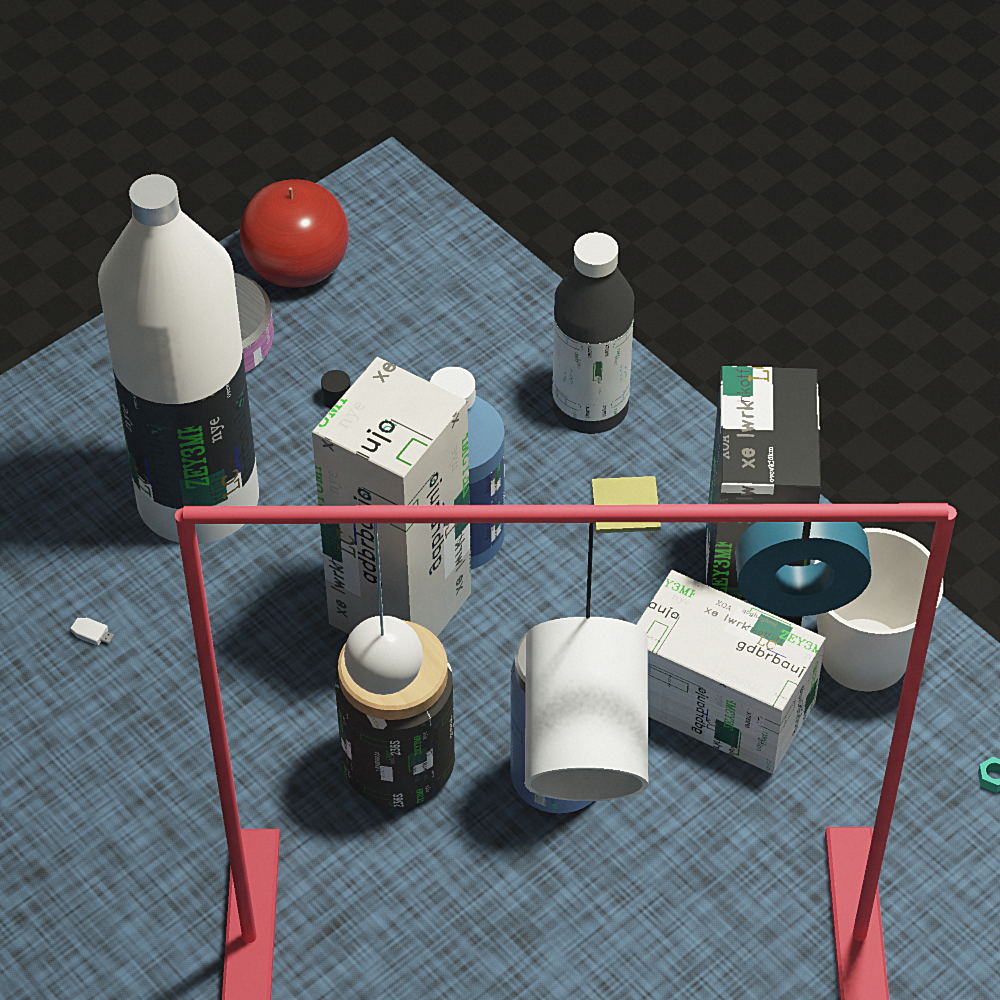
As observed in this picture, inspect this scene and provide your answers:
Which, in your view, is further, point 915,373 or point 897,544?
point 915,373

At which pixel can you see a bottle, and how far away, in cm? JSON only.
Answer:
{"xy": [178, 364], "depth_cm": 178.8}

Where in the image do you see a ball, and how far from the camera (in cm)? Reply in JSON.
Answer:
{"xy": [383, 655], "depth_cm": 146.8}

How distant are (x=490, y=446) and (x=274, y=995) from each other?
0.391 metres

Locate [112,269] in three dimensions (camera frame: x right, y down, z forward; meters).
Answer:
(-0.249, -0.148, 1.762)

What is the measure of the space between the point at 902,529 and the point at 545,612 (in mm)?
1109

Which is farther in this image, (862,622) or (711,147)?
(711,147)

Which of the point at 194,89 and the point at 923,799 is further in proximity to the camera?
the point at 194,89

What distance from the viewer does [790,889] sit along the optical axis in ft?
5.806

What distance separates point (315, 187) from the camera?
2058 mm

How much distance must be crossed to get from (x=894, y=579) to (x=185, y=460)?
0.489m

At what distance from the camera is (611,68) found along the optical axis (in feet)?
11.068

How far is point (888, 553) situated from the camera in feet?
6.065

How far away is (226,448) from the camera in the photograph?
1.875 m

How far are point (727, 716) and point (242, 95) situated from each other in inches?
68.33

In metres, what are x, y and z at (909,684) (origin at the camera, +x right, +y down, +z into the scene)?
(0.225, 0.101, 1.504)

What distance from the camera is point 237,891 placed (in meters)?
1.683

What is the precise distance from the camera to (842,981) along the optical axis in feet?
5.630

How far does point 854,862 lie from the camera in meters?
1.768
